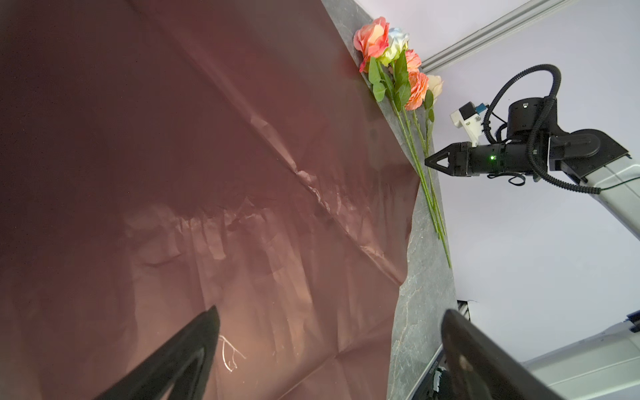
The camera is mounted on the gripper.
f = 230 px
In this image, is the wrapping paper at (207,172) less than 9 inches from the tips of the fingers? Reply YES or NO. YES.
